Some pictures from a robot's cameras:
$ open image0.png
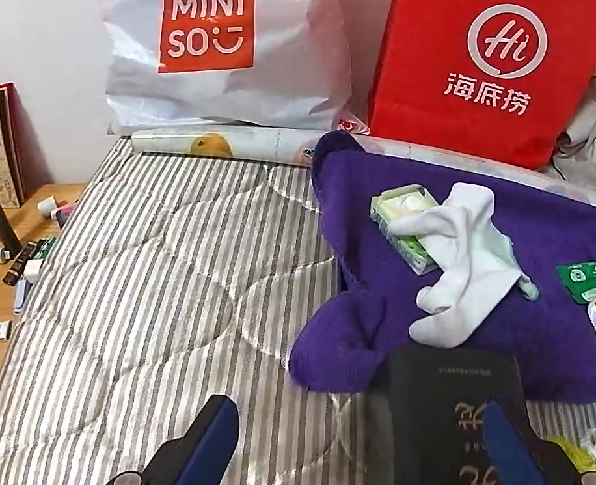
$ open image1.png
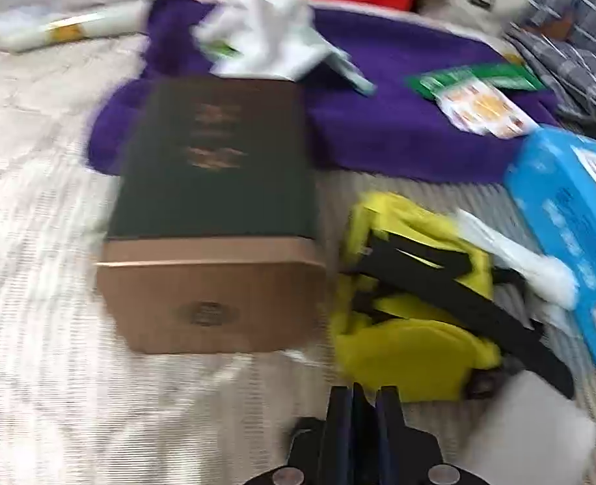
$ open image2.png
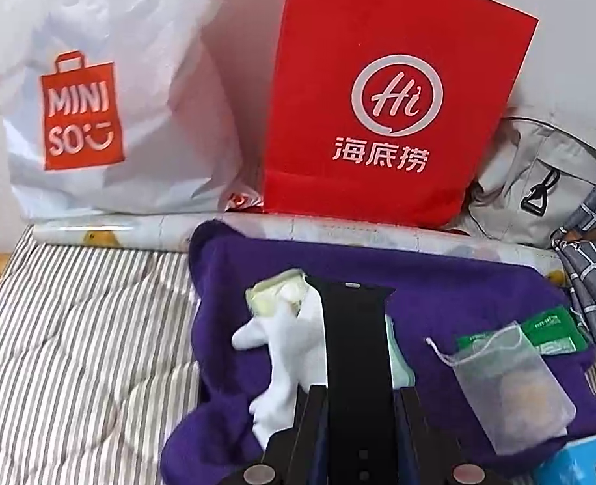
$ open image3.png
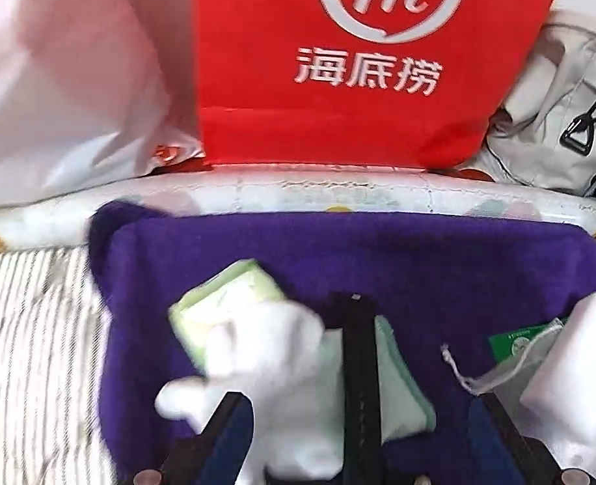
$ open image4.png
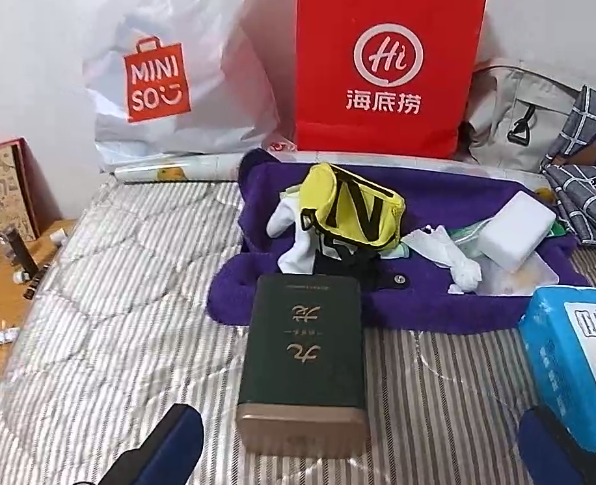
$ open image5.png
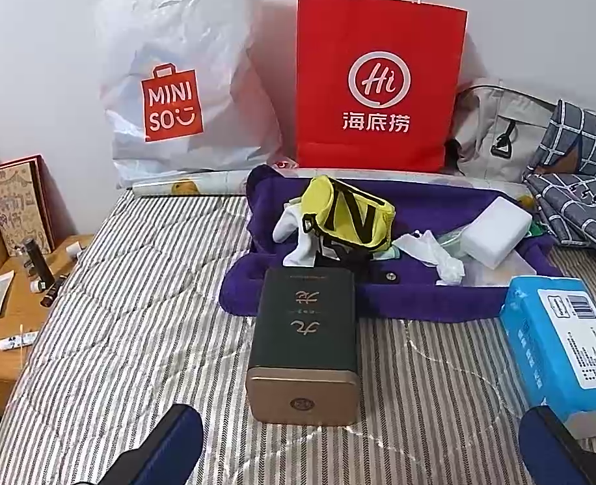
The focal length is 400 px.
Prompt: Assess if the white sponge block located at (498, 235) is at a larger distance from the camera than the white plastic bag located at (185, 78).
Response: no

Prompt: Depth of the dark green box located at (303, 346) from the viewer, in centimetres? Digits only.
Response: 27.9

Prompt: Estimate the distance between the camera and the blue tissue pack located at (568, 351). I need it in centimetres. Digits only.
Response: 26.3

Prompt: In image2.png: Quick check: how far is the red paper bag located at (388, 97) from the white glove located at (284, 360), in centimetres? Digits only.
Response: 24.6

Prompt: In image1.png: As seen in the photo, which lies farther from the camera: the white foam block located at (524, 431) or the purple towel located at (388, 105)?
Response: purple towel

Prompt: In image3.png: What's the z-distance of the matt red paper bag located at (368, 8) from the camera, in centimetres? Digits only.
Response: 20.7

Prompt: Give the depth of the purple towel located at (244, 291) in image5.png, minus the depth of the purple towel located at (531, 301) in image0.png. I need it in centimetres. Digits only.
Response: 8.3

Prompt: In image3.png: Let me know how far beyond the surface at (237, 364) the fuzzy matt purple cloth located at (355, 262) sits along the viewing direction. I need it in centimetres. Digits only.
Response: 8.9

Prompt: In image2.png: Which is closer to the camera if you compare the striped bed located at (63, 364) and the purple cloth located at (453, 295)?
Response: striped bed

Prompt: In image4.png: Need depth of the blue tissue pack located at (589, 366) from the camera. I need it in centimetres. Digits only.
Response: 22.9

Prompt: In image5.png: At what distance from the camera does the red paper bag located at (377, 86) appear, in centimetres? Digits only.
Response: 52.0

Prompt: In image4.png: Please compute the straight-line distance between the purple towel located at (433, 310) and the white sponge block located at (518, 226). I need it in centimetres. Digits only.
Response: 13.5

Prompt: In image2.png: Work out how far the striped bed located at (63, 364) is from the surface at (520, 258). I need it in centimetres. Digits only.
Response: 45.8

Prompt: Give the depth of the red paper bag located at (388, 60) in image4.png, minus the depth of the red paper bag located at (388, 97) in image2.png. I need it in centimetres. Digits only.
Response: 10.8

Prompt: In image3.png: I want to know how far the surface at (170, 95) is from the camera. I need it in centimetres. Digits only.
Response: 28.5

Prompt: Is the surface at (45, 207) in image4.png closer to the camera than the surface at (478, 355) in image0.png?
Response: no

